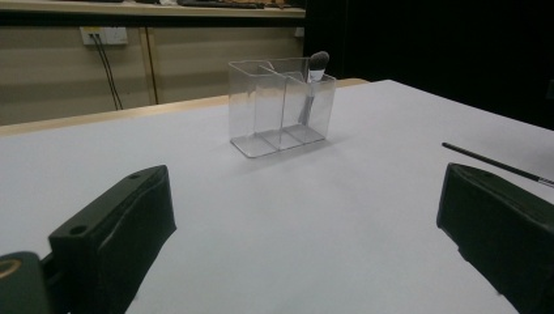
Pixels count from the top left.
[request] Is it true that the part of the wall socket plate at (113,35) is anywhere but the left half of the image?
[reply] no
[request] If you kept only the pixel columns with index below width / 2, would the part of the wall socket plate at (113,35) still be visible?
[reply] yes
